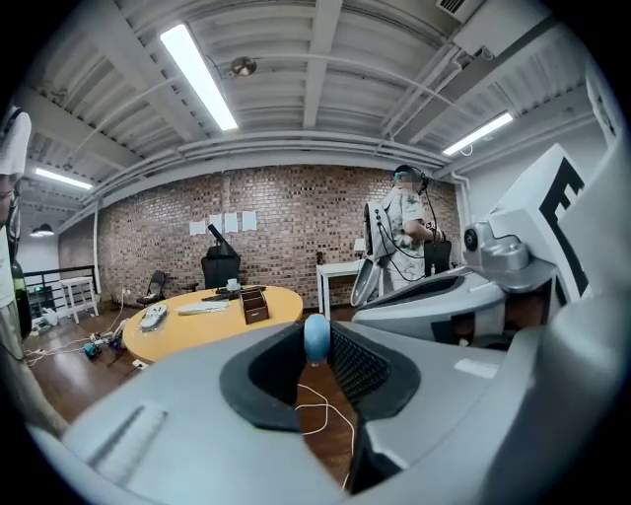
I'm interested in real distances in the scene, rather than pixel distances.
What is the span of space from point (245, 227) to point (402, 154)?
297.7 centimetres

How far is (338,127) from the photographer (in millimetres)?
2127

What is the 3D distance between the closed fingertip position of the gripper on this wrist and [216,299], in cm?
96.5

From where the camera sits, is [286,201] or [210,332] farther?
[286,201]

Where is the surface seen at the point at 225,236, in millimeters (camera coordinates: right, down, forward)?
(-1418, -225, 2126)

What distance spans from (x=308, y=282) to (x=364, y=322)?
227.1cm

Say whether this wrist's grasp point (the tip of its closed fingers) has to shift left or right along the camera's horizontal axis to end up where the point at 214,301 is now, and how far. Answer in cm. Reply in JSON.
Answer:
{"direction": "left", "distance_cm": 62.2}

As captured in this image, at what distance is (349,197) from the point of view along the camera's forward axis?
2.39 meters

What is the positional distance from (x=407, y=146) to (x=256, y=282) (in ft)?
11.11

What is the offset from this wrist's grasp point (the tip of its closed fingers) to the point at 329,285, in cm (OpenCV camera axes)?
(22.4, 51.7, 226.2)

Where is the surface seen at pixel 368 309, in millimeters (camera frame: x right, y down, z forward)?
(40, 45, 105)

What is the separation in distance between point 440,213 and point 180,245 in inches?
204.13

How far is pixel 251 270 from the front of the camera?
2.20 meters

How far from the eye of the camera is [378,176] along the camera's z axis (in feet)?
8.13

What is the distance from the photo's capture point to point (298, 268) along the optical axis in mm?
2291

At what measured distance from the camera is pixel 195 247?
2054mm

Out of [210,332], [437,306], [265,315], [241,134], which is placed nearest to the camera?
[437,306]

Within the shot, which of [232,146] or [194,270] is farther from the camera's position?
[194,270]

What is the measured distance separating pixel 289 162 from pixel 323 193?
0.79m

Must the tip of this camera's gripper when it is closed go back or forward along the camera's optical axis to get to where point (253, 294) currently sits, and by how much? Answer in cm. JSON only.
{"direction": "forward", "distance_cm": 56.8}

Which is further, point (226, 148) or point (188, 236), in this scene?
point (188, 236)

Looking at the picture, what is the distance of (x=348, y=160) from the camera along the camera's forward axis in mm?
2380

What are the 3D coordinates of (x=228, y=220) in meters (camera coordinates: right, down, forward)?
(-1.375, -0.475, 2.128)

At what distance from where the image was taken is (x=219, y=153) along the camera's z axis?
181.4 cm

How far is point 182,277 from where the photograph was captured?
202.5 cm

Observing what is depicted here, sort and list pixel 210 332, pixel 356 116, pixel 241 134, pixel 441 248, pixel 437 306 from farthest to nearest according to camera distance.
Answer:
pixel 441 248
pixel 356 116
pixel 241 134
pixel 210 332
pixel 437 306

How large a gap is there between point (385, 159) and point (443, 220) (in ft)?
6.23
